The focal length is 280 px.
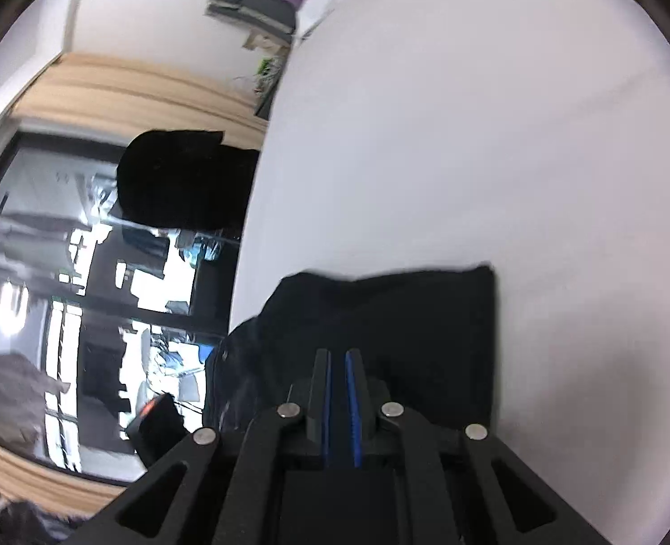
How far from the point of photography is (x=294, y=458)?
66 millimetres

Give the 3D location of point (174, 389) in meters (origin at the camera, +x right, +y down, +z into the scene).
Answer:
(-1.409, 1.011, 2.008)

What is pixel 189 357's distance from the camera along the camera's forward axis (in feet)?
7.117

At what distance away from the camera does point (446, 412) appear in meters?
0.119

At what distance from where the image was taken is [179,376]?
2078mm

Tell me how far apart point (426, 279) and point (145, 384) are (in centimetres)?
255.3

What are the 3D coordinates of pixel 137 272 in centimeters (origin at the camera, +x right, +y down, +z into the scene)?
(-172.8, -2.2, 201.2)

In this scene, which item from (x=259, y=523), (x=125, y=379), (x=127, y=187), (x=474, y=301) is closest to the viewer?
(x=259, y=523)

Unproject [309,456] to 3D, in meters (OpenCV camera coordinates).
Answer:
(-0.007, 0.051, 0.066)

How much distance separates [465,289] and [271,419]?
10.9 cm

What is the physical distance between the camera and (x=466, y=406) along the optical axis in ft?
0.367

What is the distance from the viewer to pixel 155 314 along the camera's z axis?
1151mm

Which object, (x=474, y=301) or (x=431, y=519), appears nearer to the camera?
(x=431, y=519)

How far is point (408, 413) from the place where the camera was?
78mm

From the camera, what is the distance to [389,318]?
0.534 feet

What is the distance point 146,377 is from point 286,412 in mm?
2540

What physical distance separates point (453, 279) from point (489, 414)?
0.071 metres

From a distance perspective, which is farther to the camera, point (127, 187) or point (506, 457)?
point (127, 187)

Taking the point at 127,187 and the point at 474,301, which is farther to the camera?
the point at 127,187

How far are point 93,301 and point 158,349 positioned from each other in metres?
1.201

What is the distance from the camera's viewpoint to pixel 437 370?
0.131 meters

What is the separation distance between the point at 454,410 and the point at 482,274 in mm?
69

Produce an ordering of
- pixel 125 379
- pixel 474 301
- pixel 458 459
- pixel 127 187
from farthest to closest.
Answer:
pixel 125 379
pixel 127 187
pixel 474 301
pixel 458 459
